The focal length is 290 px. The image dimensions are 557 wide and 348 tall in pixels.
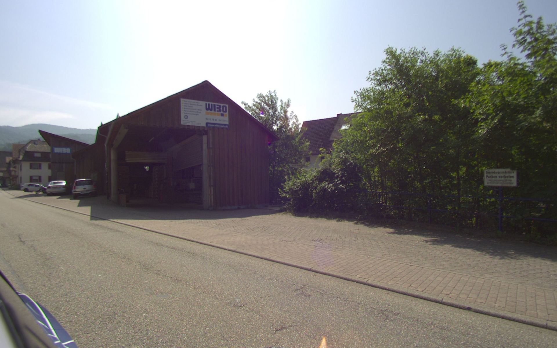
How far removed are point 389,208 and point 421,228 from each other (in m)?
2.31

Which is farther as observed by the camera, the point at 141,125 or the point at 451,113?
the point at 141,125

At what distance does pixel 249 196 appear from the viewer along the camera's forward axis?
19.1m

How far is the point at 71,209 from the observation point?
52.8 feet

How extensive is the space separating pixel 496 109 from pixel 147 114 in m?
15.4

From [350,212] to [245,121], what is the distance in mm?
9699

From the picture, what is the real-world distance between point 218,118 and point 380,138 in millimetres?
10208

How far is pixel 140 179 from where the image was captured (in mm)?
61924

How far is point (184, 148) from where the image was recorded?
21654 millimetres

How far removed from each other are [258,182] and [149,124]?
298 inches

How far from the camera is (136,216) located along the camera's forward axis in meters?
12.9

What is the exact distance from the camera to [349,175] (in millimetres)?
13086

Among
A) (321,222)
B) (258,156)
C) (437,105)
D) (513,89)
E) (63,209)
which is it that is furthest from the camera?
(258,156)

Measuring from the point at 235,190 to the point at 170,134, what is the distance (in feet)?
17.9

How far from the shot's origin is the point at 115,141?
68.6 feet

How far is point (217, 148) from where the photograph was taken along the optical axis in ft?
59.1

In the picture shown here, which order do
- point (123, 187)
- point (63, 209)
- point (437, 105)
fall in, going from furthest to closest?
1. point (123, 187)
2. point (63, 209)
3. point (437, 105)

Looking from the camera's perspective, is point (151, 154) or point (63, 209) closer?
point (63, 209)

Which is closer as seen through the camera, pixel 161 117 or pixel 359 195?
pixel 359 195

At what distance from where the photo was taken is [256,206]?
19067 mm

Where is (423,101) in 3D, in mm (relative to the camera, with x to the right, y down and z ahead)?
(4856, -2267, 9438)

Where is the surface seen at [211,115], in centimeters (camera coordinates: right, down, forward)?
(-390, -349, 1792)

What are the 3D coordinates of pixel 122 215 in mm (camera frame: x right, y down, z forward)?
(-6858, 1869, 13111)
